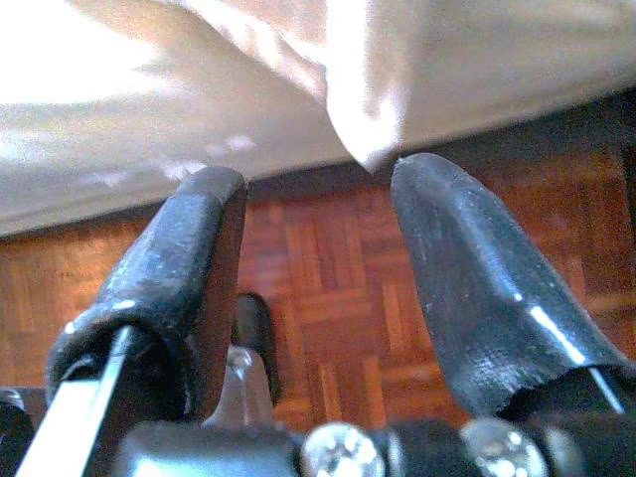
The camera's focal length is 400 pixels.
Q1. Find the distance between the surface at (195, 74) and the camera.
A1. ~0.243 metres

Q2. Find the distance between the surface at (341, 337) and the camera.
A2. ~0.678 metres

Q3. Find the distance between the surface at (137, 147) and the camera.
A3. ~0.278 metres

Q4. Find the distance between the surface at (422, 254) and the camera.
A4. ~0.081 metres

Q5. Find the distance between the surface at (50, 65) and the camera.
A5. ~0.248 metres

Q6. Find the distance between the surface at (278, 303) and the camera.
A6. ~0.679 metres

